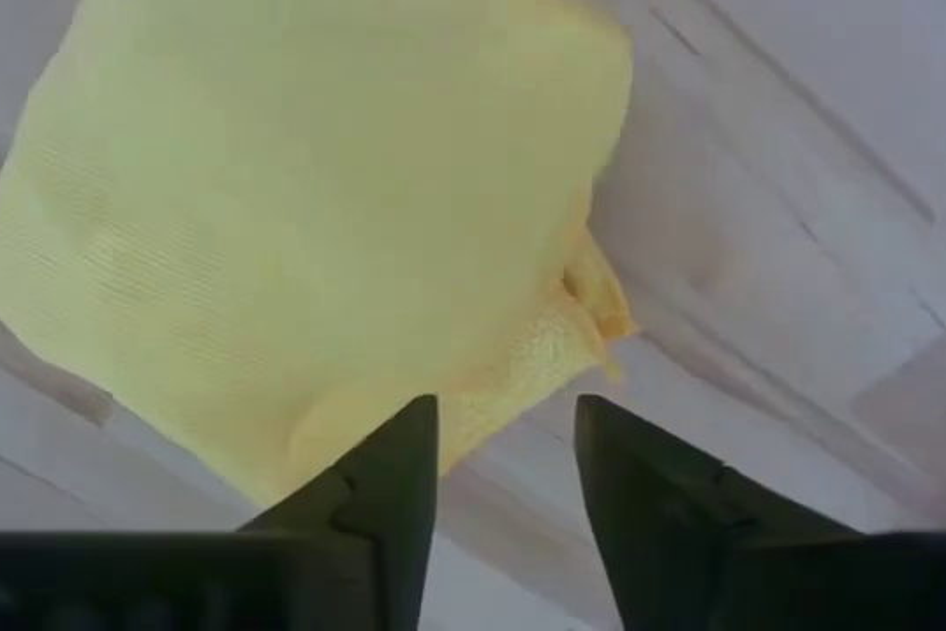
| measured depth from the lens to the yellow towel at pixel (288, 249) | 15.2 cm |
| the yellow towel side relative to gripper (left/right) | left |
